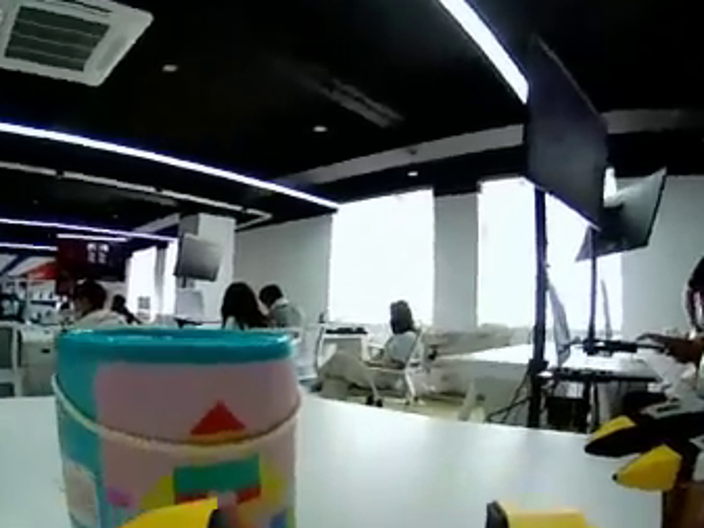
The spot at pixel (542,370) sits 3.4 feet from the camera.
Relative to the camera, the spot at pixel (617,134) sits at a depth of 12.3 feet.
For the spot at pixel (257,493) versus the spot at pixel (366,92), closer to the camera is the spot at pixel (257,493).
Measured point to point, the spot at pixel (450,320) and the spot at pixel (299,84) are 10.4 feet apart.
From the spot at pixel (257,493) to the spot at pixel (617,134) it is 15.4 feet.
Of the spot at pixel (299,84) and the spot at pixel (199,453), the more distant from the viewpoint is the spot at pixel (299,84).
